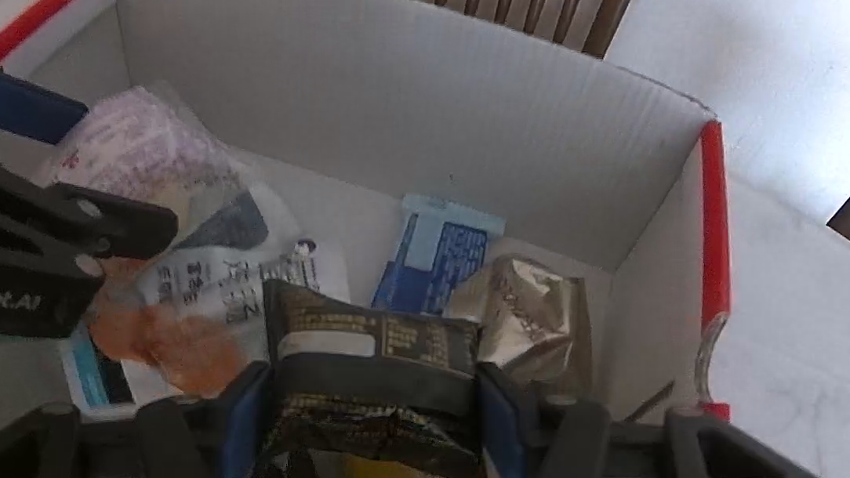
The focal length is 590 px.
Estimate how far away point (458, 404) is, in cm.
12.6
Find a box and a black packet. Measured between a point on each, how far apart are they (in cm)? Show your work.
Box: pixel (360, 99), depth ≈ 25.3 cm
Black packet: pixel (365, 382), depth ≈ 12.3 cm
Gap across the image ≈ 9.2 cm
Depth gap = 25.3 - 12.3 = 13.0 cm
Distance = sqrt(gap across the image^2 + depth gap^2) = sqrt(9.2^2 + 13.0^2) = 15.9 cm
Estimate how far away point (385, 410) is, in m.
0.121
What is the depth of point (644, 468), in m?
0.081
